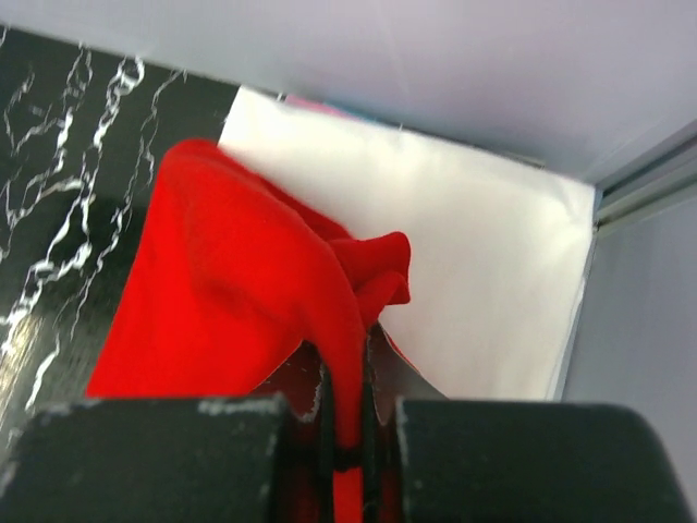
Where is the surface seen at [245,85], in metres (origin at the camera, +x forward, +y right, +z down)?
(0.376, -0.095, -0.160)

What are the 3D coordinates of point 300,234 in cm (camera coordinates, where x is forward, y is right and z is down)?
(15.4, -1.9, -1.1)

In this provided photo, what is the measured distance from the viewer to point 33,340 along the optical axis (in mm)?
349

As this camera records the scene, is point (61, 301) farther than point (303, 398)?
Yes

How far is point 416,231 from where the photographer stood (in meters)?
0.249

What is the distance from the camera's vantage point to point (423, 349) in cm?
23.9

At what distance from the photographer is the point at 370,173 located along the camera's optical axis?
25.7 centimetres

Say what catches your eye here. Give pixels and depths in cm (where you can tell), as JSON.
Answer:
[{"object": "white folded t-shirt", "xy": [468, 262], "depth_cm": 24.5}, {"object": "red t-shirt", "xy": [241, 294]}]

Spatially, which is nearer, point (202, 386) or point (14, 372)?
point (202, 386)

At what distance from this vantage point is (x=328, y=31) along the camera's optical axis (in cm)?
27.2

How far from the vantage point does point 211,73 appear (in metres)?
0.373

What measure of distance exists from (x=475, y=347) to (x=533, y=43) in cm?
16.9

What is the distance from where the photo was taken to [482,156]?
264 millimetres

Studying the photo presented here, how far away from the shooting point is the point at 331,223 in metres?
0.237

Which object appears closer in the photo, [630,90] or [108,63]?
[630,90]

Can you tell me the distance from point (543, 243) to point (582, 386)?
0.165 meters

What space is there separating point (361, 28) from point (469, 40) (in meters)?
0.067

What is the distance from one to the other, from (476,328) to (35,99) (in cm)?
42.9
